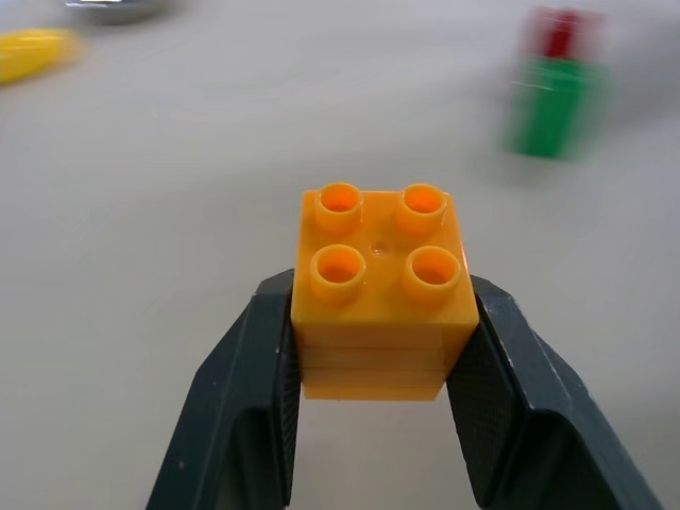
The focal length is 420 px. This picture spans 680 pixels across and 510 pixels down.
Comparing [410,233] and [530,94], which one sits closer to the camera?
[410,233]

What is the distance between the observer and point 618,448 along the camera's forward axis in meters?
0.06

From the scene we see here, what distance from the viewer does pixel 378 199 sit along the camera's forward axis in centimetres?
9.1

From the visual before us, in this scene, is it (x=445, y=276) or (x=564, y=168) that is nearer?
(x=445, y=276)

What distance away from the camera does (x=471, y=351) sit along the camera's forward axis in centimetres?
7.5

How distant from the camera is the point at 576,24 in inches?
10.29

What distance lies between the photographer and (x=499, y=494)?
0.07 m

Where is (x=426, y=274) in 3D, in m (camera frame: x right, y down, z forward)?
(0.016, 0.003, 0.078)

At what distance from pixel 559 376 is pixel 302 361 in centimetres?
4.5

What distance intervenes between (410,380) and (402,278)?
0.077 feet

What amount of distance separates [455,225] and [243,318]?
1.81 inches

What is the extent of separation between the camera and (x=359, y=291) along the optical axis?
0.07m

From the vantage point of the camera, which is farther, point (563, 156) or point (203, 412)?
point (563, 156)

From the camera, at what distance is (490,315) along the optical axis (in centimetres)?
7.3

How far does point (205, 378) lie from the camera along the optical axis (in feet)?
0.21

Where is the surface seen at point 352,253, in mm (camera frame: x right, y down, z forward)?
(2, -1, 76)

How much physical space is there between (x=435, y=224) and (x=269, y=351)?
4.0 centimetres

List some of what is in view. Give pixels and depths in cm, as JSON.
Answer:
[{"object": "orange cube", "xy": [383, 292], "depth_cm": 7.6}]
